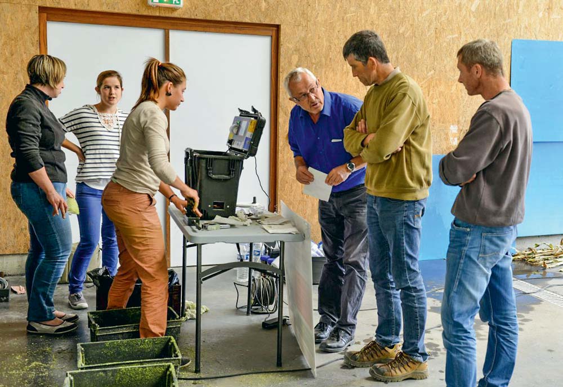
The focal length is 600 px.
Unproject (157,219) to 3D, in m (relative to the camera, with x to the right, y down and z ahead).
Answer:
(-0.63, 0.13, 3.02)

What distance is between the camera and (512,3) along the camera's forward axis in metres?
5.79

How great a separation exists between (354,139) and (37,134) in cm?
169

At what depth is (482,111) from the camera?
219cm

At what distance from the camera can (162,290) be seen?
9.71 feet

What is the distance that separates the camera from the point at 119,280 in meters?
3.22

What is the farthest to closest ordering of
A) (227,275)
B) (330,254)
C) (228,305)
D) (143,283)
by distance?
(227,275) → (228,305) → (330,254) → (143,283)

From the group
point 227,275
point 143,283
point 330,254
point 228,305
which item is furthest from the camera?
point 227,275

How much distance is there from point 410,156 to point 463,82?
18.5 inches

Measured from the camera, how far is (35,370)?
9.80 feet

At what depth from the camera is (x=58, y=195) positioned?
3.23 m

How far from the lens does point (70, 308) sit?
398cm

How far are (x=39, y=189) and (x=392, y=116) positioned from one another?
1922 mm

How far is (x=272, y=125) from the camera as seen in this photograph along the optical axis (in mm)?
5332

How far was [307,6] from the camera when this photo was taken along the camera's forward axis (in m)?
5.22

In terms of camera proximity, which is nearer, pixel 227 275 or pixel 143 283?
pixel 143 283

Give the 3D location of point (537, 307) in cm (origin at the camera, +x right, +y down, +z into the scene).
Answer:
(179, 79, 417)

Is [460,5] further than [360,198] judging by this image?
Yes

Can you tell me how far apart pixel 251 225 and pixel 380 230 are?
2.24ft

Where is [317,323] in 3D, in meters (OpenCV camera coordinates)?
(0.22, 0.80, 3.65)

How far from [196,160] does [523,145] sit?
1604 mm

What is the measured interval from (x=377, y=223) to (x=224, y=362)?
110cm
